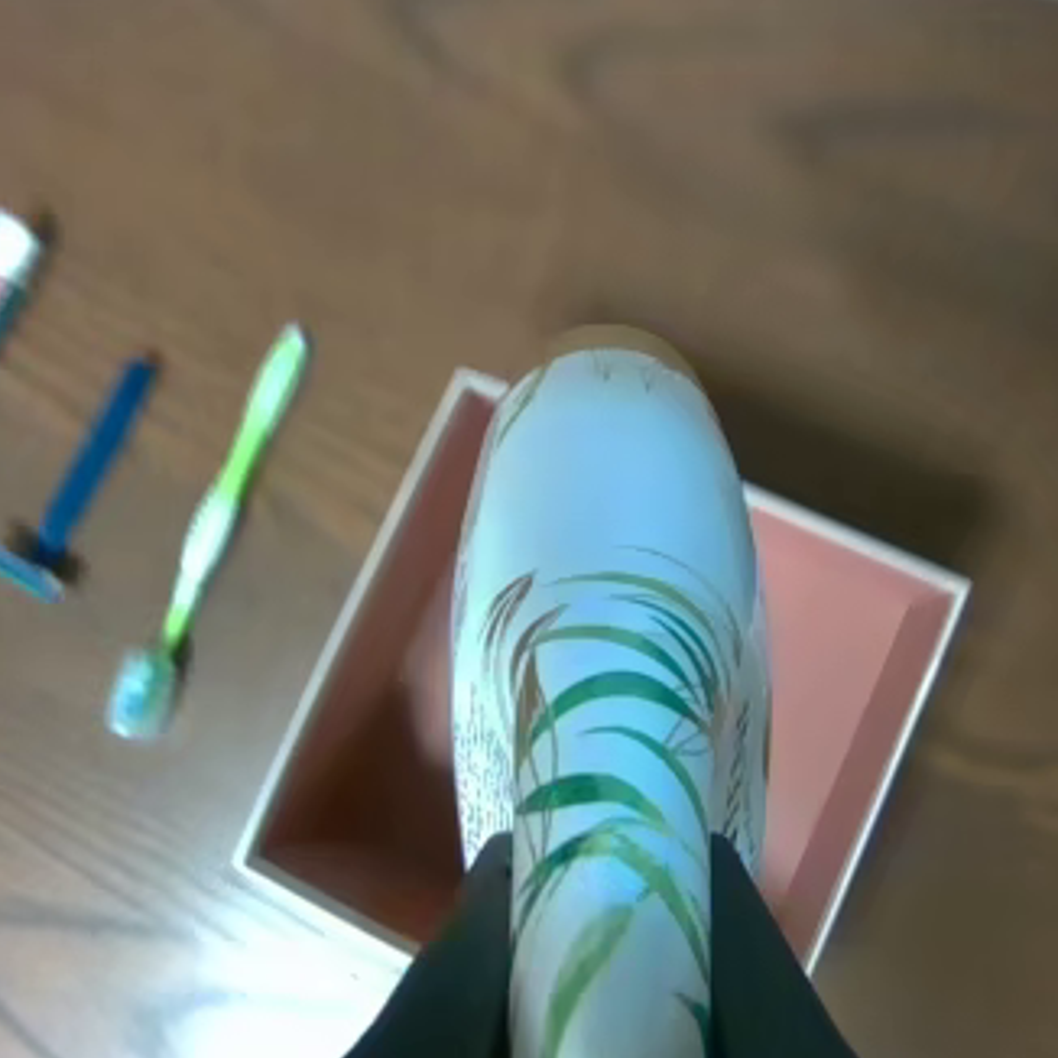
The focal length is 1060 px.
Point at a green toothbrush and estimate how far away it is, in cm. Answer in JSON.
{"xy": [144, 686], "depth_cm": 44.7}
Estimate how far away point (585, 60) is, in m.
0.478
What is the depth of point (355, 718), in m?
0.416
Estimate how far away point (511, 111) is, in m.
0.479
